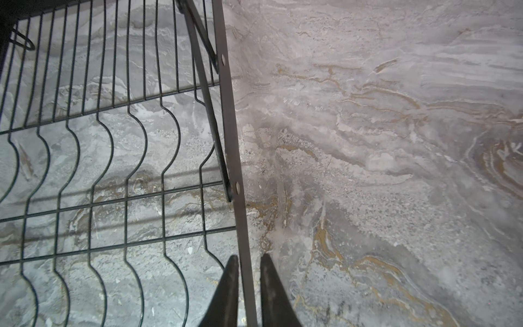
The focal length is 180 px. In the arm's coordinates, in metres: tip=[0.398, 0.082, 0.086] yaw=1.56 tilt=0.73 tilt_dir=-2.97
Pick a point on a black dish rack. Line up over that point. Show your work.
Black dish rack: pixel (86, 96)
Going straight down, the gripper lands at: (259, 241)
Error right in the image: about -0.209 m
Error up in the image: about 0.153 m
Image right, in the arm's axes = (cos(yaw), sin(yaw)) = (cos(1.56), sin(1.56)) = (0.011, 1.000)
Image up, in the arm's axes = (-sin(yaw), cos(yaw)) = (-1.000, 0.011)
Move = error right * image right + error up * image up = -0.209 * (0.011, 1.000) + 0.153 * (-1.000, 0.011) = (-0.155, -0.207) m
New position = tip + move = (0.398, 0.082) + (-0.155, -0.207) = (0.243, -0.125) m
Distance to move = sqrt((-0.155)^2 + (-0.207)^2) = 0.259 m
Already lined up (within 0.02 m)? 0.259 >= 0.02, so no
